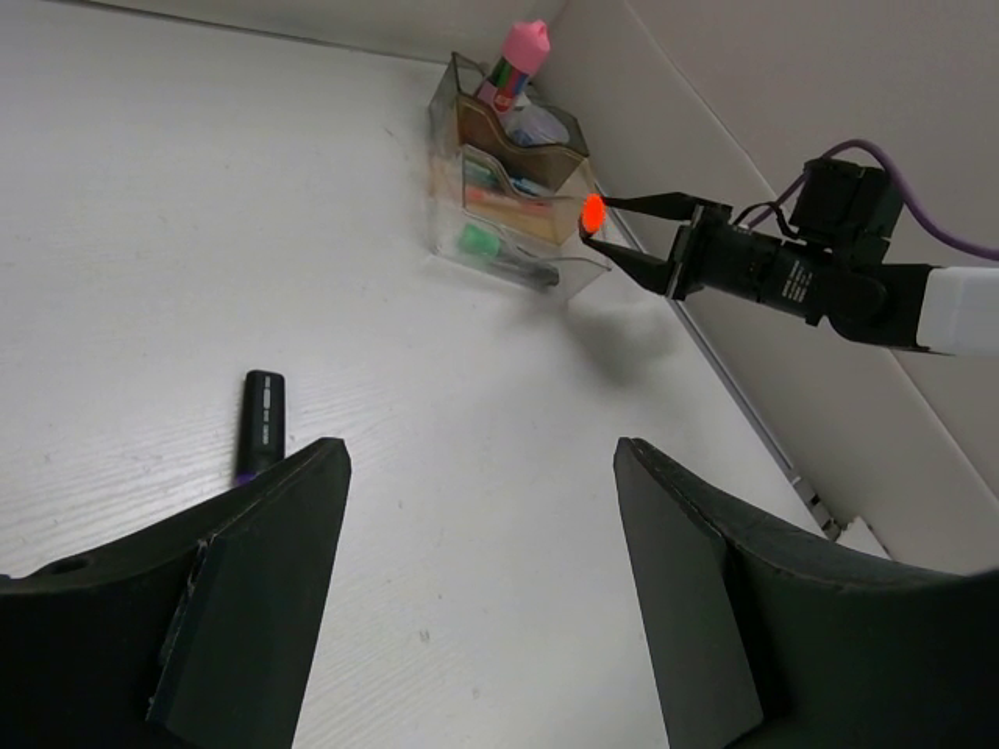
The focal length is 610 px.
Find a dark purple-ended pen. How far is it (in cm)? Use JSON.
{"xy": [263, 422], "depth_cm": 36.5}
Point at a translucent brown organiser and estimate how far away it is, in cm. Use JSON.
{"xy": [550, 139], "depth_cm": 64.7}
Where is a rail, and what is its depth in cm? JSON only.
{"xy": [750, 414], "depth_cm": 71.9}
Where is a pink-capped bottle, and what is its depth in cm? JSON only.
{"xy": [520, 47], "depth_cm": 57.8}
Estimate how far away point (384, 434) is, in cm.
42.2
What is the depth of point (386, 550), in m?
0.381
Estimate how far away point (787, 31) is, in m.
0.626
